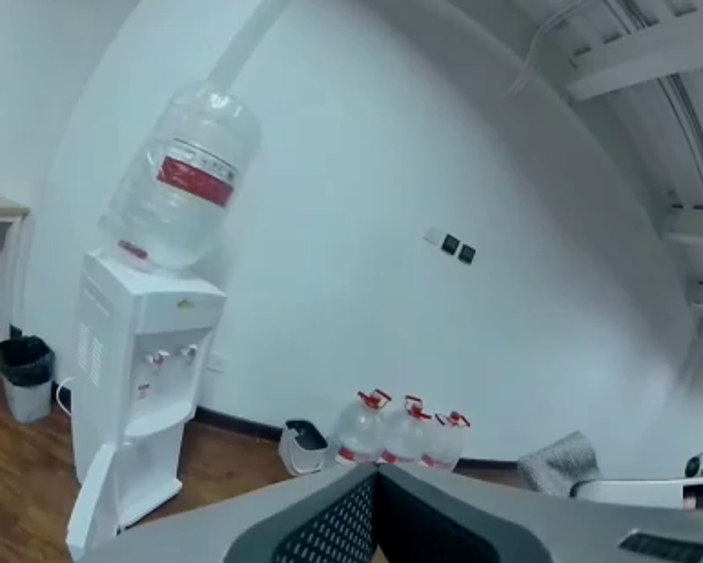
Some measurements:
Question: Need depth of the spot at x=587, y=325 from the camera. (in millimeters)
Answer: About 1633 mm

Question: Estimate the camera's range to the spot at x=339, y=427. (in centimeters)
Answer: About 131.7 cm

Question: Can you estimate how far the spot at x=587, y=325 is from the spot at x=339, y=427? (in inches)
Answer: About 77.0 in

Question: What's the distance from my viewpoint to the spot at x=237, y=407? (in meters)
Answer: About 1.278 m

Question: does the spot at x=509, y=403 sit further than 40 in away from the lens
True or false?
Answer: True

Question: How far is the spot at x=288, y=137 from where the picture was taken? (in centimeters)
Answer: About 117.4 cm

